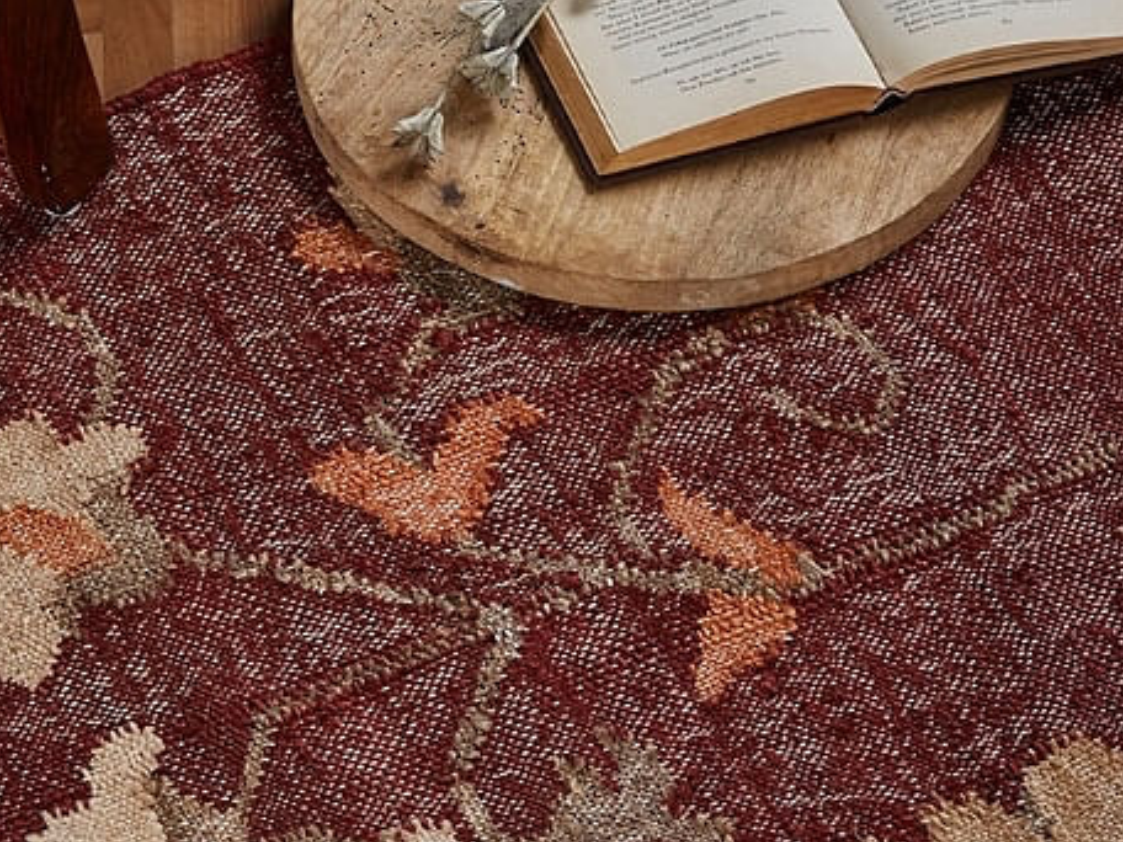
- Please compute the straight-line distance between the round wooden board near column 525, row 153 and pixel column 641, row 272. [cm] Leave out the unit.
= 7
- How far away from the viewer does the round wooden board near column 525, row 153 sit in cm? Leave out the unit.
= 128
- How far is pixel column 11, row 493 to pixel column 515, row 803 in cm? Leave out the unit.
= 24
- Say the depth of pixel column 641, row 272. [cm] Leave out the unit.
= 125
